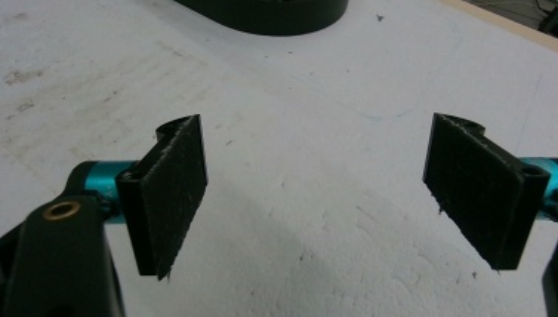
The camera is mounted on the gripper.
**Would you say the surface at 212,316 or the surface at 209,82 is farther from the camera?**
the surface at 209,82

**Distance of the surface at 557,21 from the lens, in cm? Write numbers in words.**
one hundred fifty-three centimetres

**How much farther off is the surface at 450,28 than the surface at 413,298, in cm? Write numbers in words.**
fourteen centimetres

**For this image, is the camera closer to the surface at 496,273 or not, when compared with the surface at 77,208?**
no

**Please estimate how far the surface at 77,208 lies from the surface at 413,298. Give it in cm. Write numbers in words.**
fourteen centimetres

